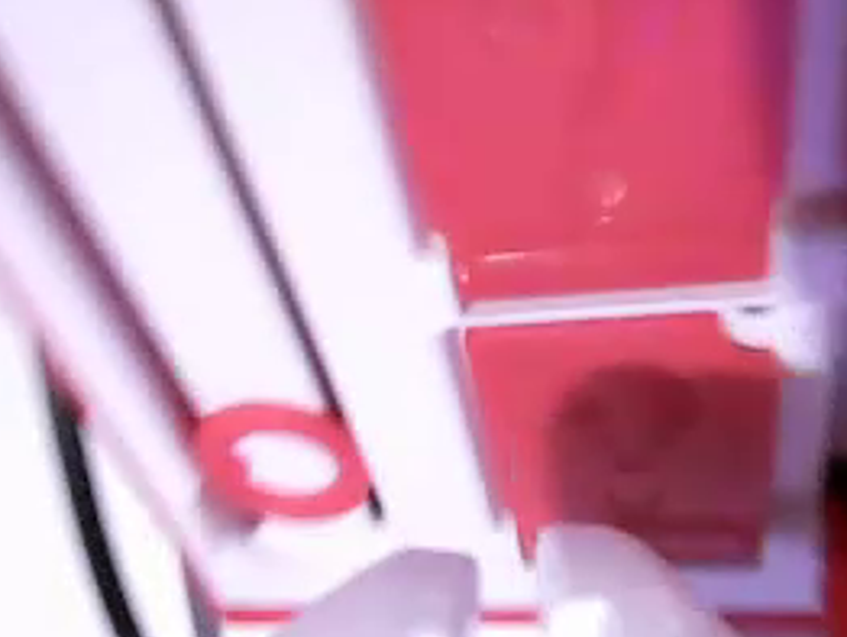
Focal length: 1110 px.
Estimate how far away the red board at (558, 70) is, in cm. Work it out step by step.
Physical span: about 2.7 cm
Edge pixels: (387, 99), (788, 32)
Span in the image = sqrt((788 - 387)^2 + (99 - 32)^2) = 407 px
Depth = focal length * physical span / span in the image = 1110 * 2.7 / 407 = 7.4 cm
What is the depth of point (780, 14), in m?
0.072
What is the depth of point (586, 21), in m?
0.074
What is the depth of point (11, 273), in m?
0.099
